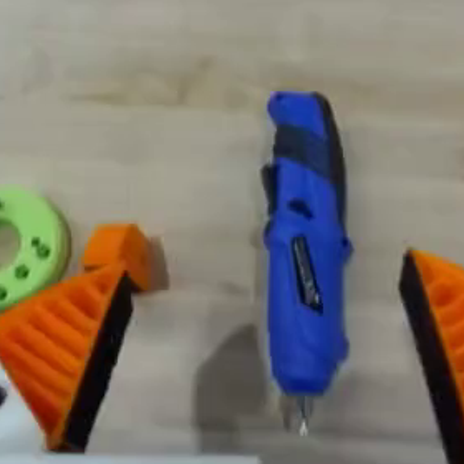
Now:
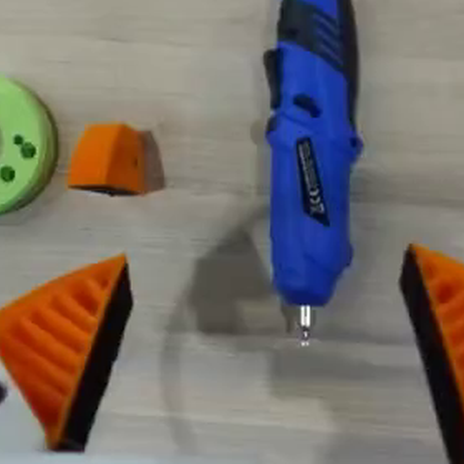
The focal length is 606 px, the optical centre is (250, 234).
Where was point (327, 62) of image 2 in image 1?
[318, 174]
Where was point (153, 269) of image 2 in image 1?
[155, 363]
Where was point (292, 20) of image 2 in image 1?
[286, 142]
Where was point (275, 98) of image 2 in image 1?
[272, 205]
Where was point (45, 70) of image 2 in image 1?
[66, 185]
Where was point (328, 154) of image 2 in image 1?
[322, 251]
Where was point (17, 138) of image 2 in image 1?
[34, 240]
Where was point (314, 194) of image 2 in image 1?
[309, 285]
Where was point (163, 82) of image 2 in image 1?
[171, 195]
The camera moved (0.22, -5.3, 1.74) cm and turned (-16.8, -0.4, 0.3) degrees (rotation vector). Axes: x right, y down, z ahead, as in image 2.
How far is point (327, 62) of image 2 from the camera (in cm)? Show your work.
Match in image 1: (318, 174)
Lens distortion: small
Without the rotation = (318, 174) rotated by (16.8, 0.4, -0.3) degrees = (327, -17)
Disparity in y = -17 - 62 = -79 px
Pixels from centre = -17 - 234 = -251 px
Depth = (focal length × move down - pixels from centre × move ahead) / disparity = (606 × (-5.3) - (-251) × 1.74) / (-79) = (-3211.8 - (-436.74)) / (-79) = -2775.06 / (-79) = 35.1 cm
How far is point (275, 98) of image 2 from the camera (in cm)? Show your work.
Match in image 1: (272, 205)
Lens distortion: small
Without the rotation = (272, 205) rotated by (16.8, 0.4, -0.3) degrees = (277, 19)
Disparity in y = 19 - 98 = -79 px
Pixels from centre = 19 - 234 = -215 px
Depth = (focal length × move down - pixels from centre × move ahead) / disparity = (606 × (-5.3) - (-215) × 1.74) / (-79) = (-3211.8 - (-374.1)) / (-79) = -2837.7 / (-79) = 35.9 cm
